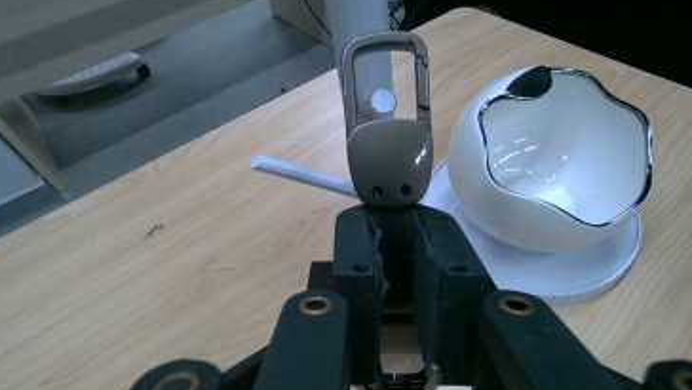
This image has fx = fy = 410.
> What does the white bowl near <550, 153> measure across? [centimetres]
13.5 cm.
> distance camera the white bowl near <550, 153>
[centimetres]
33.4 cm.
